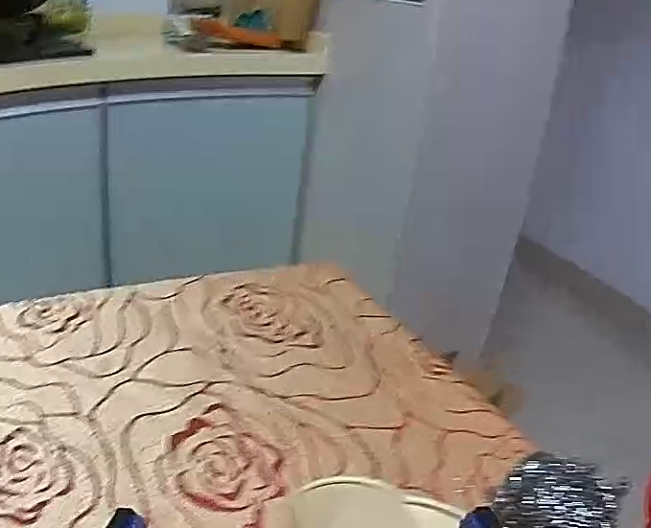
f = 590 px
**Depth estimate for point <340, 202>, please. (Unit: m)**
1.053 m

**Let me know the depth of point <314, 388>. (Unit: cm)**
32.8 cm

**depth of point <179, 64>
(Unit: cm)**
89.3 cm

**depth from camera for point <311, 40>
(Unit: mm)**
1029 mm

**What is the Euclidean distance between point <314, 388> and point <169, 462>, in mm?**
99 mm

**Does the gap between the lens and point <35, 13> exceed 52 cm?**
yes

